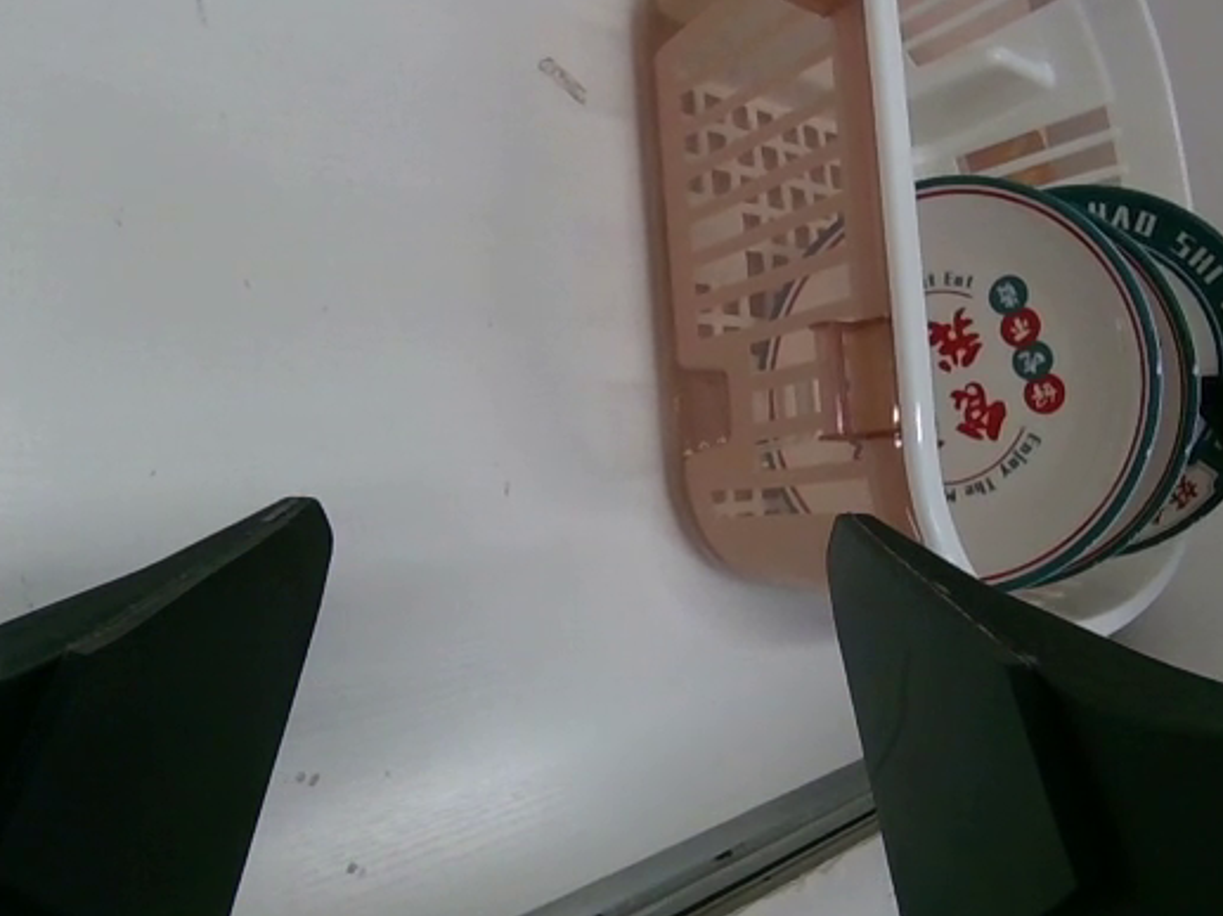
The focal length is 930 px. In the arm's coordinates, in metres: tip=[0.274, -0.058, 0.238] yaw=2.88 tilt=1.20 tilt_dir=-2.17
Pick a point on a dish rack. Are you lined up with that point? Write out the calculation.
Dish rack: at (876, 27)
Spot straight below the gripper: (176, 559)
Offset right in the picture ≈ 0.186 m
Offset up in the picture ≈ 0.201 m
Picture right, in the arm's axes = (cos(yaw), sin(yaw)) = (cos(2.88), sin(2.88)) = (-0.966, 0.259)
Picture up, in the arm's axes = (-sin(yaw), cos(yaw)) = (-0.259, -0.966)
Move = offset right · picture right + offset up · picture up = 0.186 · (-0.966, 0.259) + 0.201 · (-0.259, -0.966) = (-0.232, -0.146) m
Goal = tip + move = (0.274, -0.058) + (-0.232, -0.146) = (0.042, -0.204) m
Length of the move = √((-0.232)² + (-0.146)²) = 0.274 m
Lined up (within 0.02 m)? 0.274 ≥ 0.02, so no
